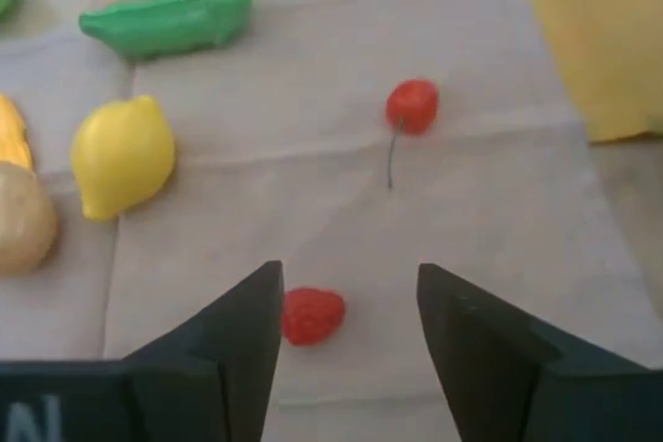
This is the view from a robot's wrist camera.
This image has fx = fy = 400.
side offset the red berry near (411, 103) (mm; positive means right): 34
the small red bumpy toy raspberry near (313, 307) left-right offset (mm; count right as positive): -11
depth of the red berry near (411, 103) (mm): 187
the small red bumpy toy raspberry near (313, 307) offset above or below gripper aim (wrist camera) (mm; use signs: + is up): -35
